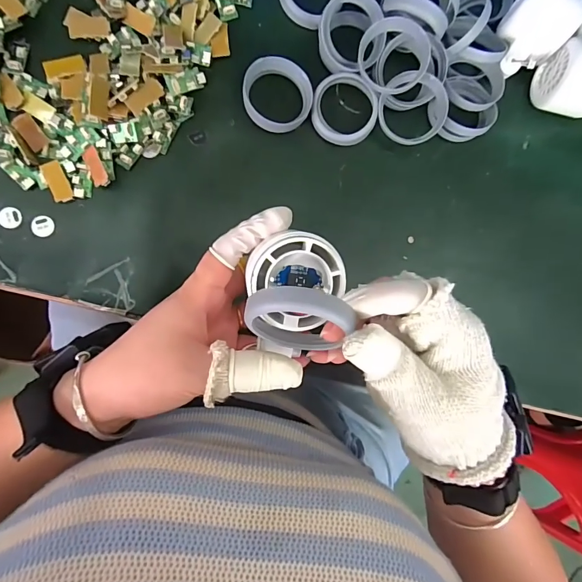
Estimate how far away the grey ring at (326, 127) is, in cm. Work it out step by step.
Edge pixels: (346, 72), (346, 146)
Real size ~ 6.6 cm
Size in the image = 146 - 72 = 74 px
Focal length ~ 390 px
Distance = focal length * real size / size in the image = 390 * 6.6 / 74 = 34.8 cm
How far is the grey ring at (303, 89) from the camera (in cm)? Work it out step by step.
Edge pixels: (277, 56), (277, 133)
Real size ~ 6.7 cm
Size in the image = 133 - 56 = 77 px
Distance = focal length * real size / size in the image = 390 * 6.7 / 77 = 33.9 cm
